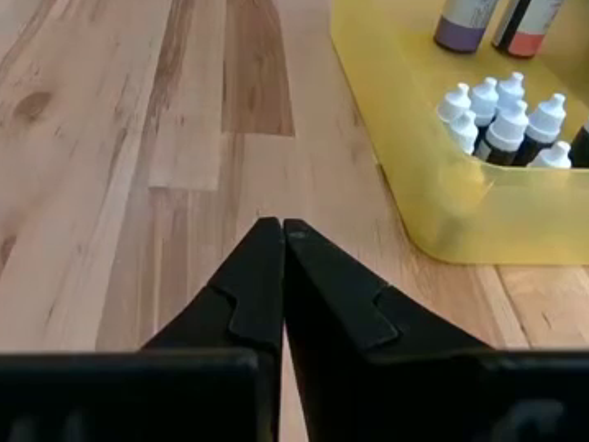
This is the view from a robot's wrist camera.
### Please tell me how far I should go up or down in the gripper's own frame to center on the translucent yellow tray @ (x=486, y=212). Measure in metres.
0.049 down

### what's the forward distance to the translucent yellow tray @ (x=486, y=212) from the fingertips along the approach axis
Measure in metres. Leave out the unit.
0.106

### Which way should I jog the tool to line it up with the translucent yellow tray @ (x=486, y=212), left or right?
right

